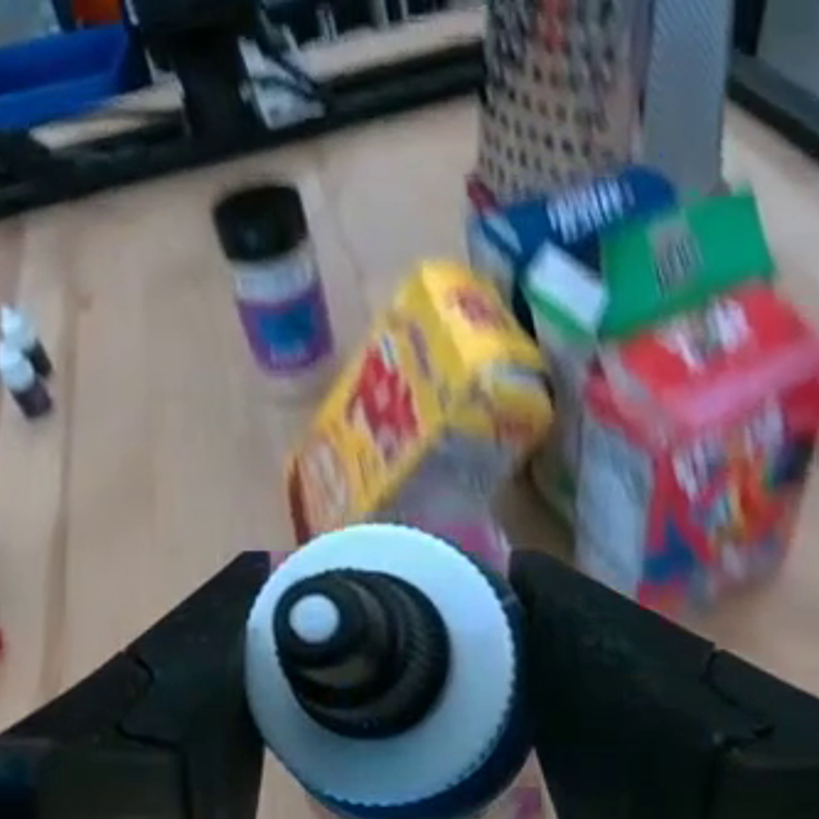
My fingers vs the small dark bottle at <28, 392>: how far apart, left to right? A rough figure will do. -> I need to move sideways to line up with the small dark bottle at <28, 392>, and the move is 175 millimetres left.
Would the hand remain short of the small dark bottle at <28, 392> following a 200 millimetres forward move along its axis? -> yes
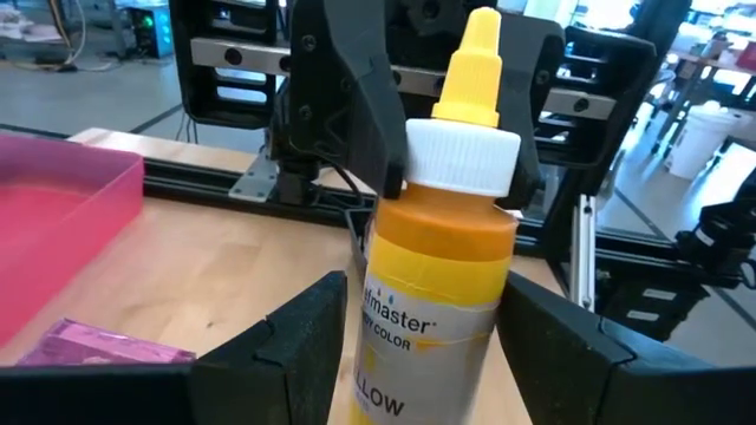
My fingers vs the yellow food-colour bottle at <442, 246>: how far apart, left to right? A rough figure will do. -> I need to move sideways to line up with the yellow food-colour bottle at <442, 246>, and the move is 3 millimetres right.
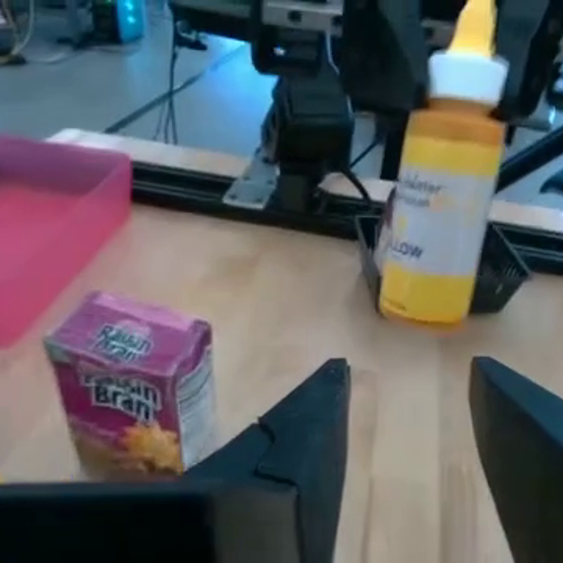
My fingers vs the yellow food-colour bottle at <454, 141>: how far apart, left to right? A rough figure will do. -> I need to move sideways to line up with the yellow food-colour bottle at <454, 141>, and the move is 22 millimetres right.
